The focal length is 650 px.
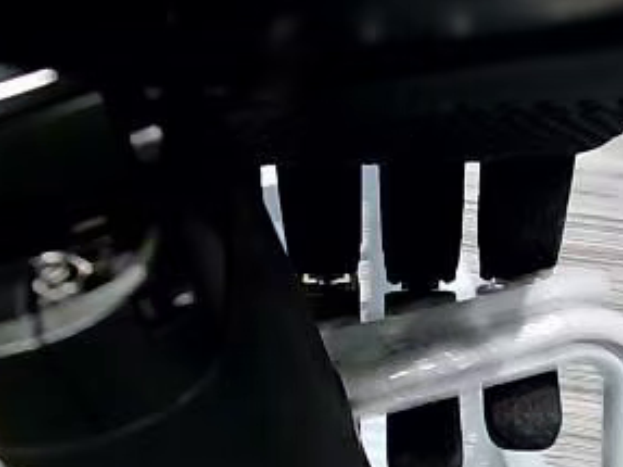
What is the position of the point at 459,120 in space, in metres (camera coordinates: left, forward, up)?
(-0.015, 0.068, 0.011)

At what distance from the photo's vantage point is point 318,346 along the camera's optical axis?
0.069 m

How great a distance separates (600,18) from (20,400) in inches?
2.23

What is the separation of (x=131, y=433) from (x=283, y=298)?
0.062 feet

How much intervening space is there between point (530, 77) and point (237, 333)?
0.035 m

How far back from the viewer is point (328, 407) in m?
0.068

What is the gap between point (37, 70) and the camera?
5.7 centimetres

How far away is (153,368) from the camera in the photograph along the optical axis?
53 mm

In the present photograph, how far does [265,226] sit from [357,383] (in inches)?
1.73

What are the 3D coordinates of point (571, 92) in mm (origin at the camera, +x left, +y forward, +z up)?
(-25, 64, 13)

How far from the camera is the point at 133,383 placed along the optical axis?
0.053 metres

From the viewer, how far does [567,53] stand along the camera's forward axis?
59mm

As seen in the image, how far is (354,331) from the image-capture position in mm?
106

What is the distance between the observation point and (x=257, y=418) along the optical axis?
0.059 m

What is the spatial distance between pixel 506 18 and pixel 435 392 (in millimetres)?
61

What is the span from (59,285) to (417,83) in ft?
0.112

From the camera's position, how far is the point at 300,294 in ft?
0.227

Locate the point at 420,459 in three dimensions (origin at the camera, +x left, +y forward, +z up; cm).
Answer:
(-2.2, 12.6, -4.6)
